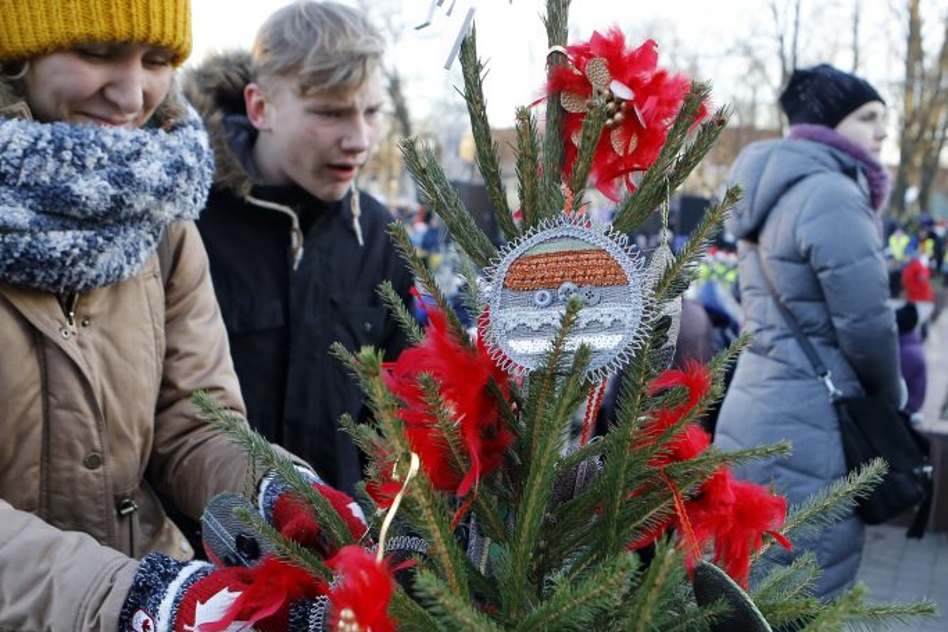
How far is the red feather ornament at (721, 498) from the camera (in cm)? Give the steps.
Opposite edges: (694, 366), (692, 566)
True span ≈ 24.2 cm
Apparent span = sqrt((694 - 692)^2 + (566 - 366)^2) = 200 px
Focal length ≈ 1030 px
Distance = focal length * true span / apparent span = 1030 * 24.2 / 200 = 124.6 cm
